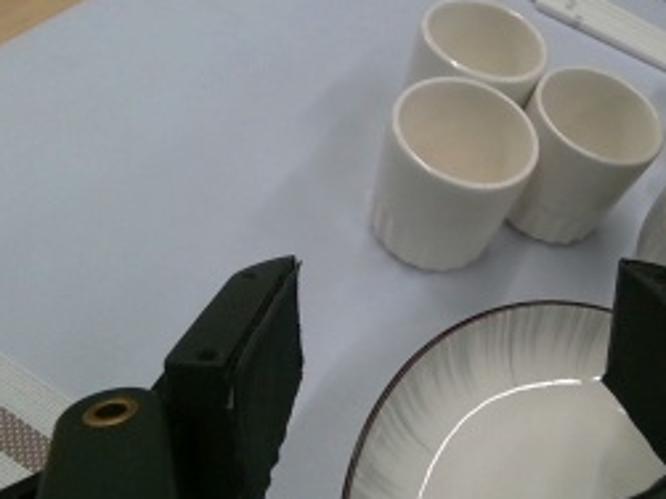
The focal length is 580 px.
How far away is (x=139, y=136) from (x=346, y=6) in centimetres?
16.7

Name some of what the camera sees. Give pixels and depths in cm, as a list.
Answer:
- plate (508, 455): 21.1 cm

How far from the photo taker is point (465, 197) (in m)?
0.219

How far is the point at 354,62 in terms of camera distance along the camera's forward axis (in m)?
0.351

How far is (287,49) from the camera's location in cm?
34.9

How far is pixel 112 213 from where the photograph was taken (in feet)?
0.894

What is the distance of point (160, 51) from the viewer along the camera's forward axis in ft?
1.099

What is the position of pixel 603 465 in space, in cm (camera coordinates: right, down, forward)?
(10.7, 8.5, 21.3)

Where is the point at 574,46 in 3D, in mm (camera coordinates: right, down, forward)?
(170, -143, 392)

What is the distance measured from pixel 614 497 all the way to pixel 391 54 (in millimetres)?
274

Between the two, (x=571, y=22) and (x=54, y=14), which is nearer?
(x=54, y=14)

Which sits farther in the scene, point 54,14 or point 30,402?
point 54,14

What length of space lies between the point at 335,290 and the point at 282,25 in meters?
0.187

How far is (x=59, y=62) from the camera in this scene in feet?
1.055

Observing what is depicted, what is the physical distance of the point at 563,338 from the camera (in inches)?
8.79

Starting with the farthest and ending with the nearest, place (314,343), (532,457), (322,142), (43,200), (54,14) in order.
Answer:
1. (54,14)
2. (322,142)
3. (43,200)
4. (314,343)
5. (532,457)

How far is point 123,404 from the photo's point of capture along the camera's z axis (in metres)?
0.072

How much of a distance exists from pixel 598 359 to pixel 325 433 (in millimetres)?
115
